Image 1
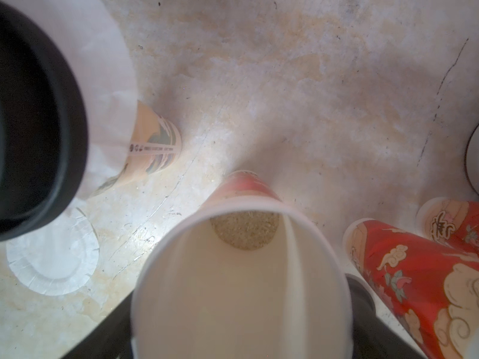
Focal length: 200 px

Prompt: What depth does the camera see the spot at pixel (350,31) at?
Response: Roughly 23.3 centimeters.

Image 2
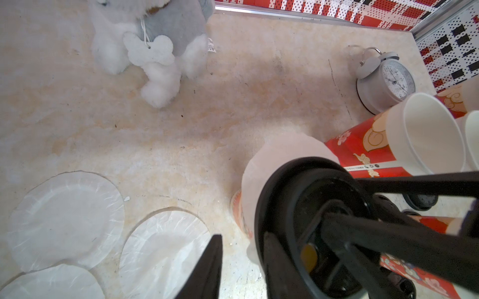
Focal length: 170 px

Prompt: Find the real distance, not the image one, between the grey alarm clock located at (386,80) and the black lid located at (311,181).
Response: Roughly 40.6 centimeters.

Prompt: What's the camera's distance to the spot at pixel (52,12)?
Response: Roughly 26.5 centimeters.

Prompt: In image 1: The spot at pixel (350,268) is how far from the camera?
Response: Roughly 26.5 centimeters.

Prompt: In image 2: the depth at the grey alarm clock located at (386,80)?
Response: Roughly 36.2 centimeters.

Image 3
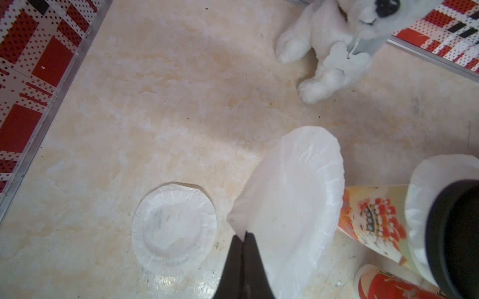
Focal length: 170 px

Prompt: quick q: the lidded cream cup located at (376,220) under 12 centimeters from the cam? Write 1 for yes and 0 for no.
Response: 0

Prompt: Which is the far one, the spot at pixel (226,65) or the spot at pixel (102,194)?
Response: The spot at pixel (226,65).

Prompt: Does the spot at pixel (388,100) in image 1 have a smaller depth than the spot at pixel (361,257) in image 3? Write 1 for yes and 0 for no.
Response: 1

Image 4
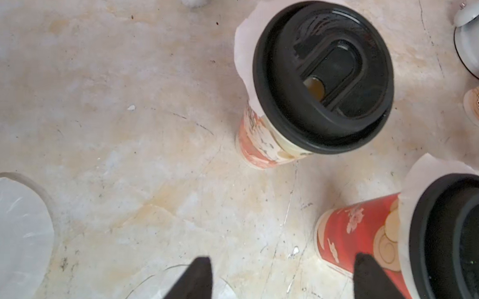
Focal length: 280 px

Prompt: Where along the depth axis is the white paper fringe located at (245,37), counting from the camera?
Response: Roughly 16.1 centimeters.

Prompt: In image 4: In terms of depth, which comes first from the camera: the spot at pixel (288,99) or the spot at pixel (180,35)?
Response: The spot at pixel (288,99).

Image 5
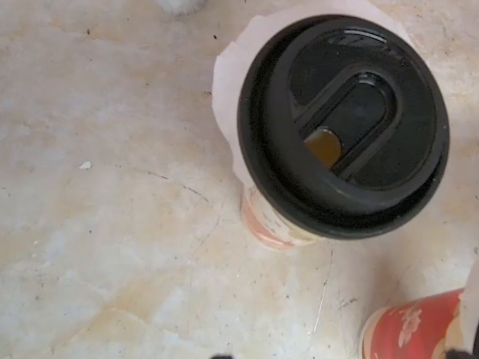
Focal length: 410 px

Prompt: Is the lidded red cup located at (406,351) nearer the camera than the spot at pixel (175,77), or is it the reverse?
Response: The lidded red cup located at (406,351).

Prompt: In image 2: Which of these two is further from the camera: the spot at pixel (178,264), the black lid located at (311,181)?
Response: The spot at pixel (178,264).

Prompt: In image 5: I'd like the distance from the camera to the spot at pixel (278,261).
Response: Roughly 32.0 centimeters.

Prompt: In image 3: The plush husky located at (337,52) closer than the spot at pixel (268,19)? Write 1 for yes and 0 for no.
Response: 1

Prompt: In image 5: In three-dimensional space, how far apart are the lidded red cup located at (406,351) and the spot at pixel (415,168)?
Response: Roughly 12.1 centimeters.

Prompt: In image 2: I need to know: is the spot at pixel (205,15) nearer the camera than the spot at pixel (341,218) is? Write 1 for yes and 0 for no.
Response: 0

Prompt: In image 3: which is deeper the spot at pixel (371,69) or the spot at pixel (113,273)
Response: The spot at pixel (371,69).

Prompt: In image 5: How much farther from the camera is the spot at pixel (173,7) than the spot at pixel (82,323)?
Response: Roughly 4.7 centimeters.

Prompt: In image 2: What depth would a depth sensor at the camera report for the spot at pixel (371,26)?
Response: Roughly 51.5 centimeters.

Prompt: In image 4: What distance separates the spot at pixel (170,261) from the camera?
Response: Roughly 29.0 centimeters.

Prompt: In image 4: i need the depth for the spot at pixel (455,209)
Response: Roughly 14.4 centimeters.

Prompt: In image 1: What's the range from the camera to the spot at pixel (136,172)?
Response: Roughly 14.7 centimeters.

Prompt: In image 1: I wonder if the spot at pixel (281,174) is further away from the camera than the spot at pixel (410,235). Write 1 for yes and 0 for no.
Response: 1

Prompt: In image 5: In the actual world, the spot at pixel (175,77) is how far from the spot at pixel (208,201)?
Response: Roughly 10.0 centimeters.

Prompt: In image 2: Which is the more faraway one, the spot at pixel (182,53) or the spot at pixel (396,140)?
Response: The spot at pixel (182,53).

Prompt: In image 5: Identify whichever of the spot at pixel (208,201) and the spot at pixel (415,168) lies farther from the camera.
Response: The spot at pixel (208,201).

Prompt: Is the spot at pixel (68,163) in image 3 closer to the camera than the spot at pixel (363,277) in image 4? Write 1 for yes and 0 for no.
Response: 0

